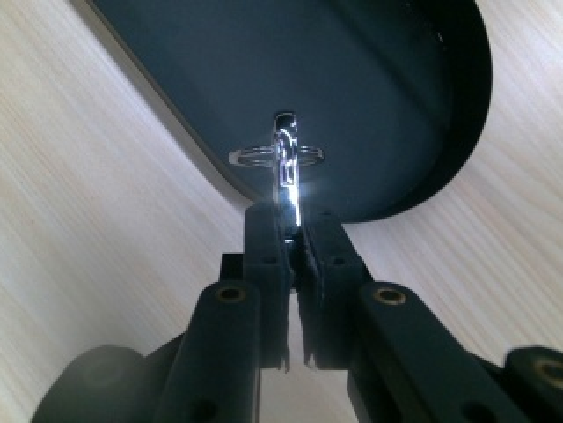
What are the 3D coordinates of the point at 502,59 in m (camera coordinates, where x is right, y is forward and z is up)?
(0.130, 0.236, 0.090)

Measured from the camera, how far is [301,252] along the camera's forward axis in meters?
0.09

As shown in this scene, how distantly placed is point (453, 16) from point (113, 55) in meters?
0.18

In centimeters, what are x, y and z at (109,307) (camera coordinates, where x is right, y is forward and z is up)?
(-8.3, 17.9, -4.7)

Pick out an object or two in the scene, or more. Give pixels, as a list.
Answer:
- small shiny silver ring (280,157)

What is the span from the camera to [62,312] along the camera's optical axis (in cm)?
17.4

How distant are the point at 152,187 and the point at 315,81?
4.09 inches

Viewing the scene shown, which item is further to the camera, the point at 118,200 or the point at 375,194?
the point at 375,194

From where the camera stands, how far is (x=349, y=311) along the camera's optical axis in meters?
0.08

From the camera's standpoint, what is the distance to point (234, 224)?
0.20 meters

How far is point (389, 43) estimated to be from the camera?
0.719 feet

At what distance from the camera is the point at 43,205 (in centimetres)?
17.6

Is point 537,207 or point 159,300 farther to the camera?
point 537,207

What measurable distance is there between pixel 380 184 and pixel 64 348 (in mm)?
181

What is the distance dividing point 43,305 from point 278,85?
0.16m

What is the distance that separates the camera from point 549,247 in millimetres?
234

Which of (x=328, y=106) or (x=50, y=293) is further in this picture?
(x=328, y=106)

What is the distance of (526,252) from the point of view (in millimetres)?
230
